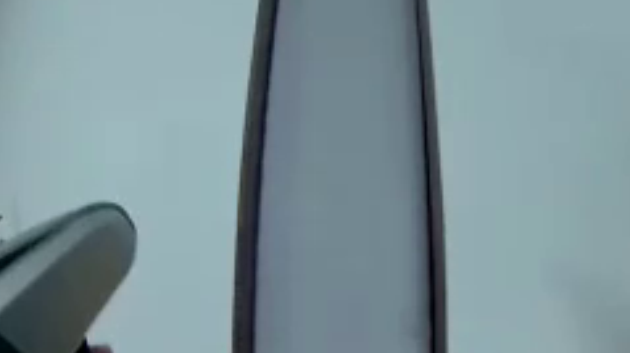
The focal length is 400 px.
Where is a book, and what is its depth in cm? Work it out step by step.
Position in the image: (343, 283)
Edges: (233, 312), (444, 312)
Apparent size = 444 - 233 = 211 px
Real size ≈ 4.5 cm
Depth = focal length × real size / apparent size = 400 × 4.5 / 211 = 8.5 cm
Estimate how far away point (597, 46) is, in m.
0.400
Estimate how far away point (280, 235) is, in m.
0.089
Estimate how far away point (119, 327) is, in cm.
78.8
